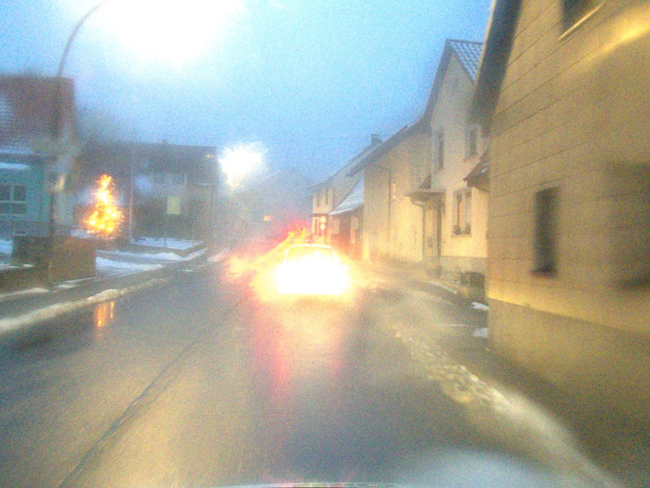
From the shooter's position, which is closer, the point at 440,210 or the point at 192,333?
the point at 192,333

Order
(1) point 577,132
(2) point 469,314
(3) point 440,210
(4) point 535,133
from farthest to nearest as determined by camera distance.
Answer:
(3) point 440,210
(2) point 469,314
(4) point 535,133
(1) point 577,132

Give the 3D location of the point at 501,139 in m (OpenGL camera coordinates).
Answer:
(2.34, 1.32, -8.74)

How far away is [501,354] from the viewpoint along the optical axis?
27.8ft

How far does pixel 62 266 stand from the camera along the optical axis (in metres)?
19.0

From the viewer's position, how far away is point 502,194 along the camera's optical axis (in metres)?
8.64

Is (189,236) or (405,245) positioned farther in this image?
(189,236)

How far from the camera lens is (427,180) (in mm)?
29904

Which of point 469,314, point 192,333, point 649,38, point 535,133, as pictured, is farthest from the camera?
point 469,314

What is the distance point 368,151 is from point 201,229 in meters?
18.6

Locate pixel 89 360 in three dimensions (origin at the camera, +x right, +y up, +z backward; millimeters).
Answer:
(-2954, -1395, -8179)

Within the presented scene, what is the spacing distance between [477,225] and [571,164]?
667 inches

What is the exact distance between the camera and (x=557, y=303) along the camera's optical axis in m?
6.82

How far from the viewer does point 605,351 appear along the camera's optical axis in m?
5.91

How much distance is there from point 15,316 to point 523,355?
859cm

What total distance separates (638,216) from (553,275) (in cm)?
187

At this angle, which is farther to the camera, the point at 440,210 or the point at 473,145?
the point at 440,210

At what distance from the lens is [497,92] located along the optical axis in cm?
890

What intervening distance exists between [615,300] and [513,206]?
9.07 ft

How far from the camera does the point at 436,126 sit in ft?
94.2

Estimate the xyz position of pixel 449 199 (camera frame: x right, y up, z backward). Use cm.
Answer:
(503, 172, -2654)

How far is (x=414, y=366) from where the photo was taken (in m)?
8.42

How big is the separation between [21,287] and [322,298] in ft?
23.1
